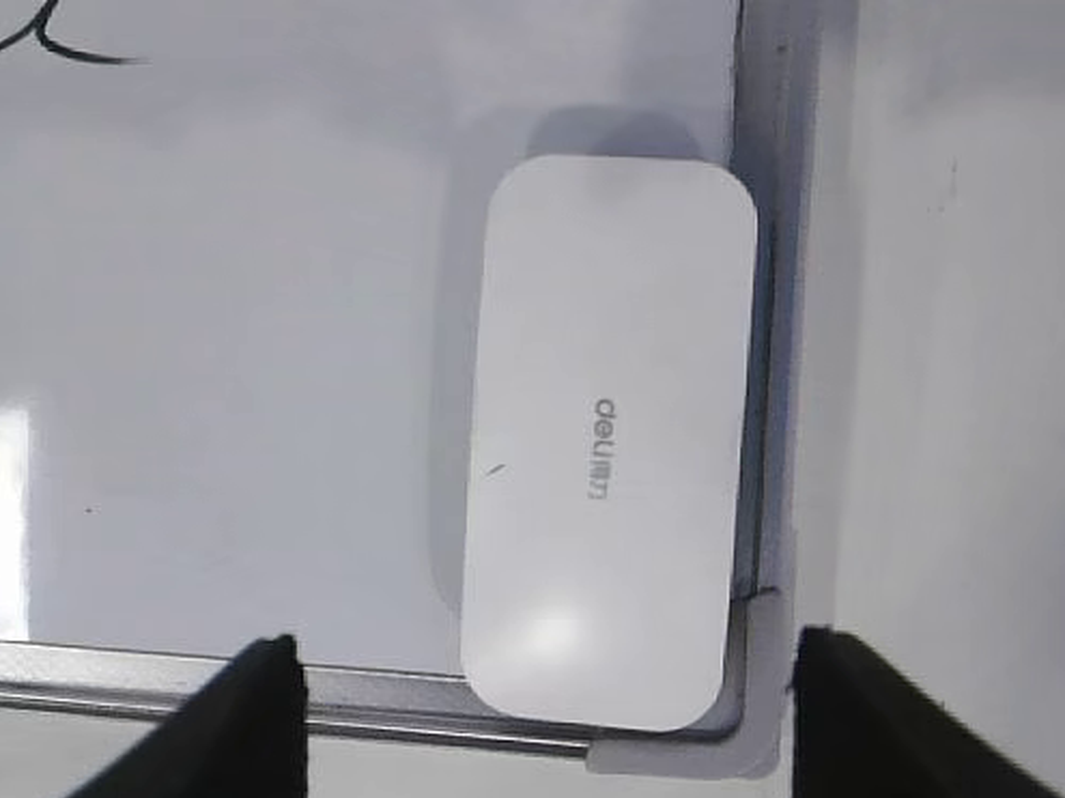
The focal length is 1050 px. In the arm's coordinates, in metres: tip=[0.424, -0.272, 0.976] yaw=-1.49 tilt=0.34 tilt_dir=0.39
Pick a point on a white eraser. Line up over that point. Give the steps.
White eraser: at (607, 442)
Spot straight below the gripper: (589, 532)
Gap right in the image ~ 0.004 m
Gap up in the image ~ 0.021 m
Image right, in the arm's axes = (cos(yaw), sin(yaw)) = (cos(-1.49), sin(-1.49)) = (0.081, -0.997)
Image up, in the arm's axes = (-sin(yaw), cos(yaw)) = (0.997, 0.081)
Move = gap right * image right + gap up * image up = 0.004 * (0.081, -0.997) + 0.021 * (0.997, 0.081) = (0.021, -0.002) m
Goal = tip + move = (0.424, -0.272) + (0.021, -0.002) = (0.445, -0.274) m
Length of the move = sqrt(0.021**2 + (-0.002)**2) = 0.021 m
Lined up already (within 0.02 m)? 0.021 >= 0.02, so no
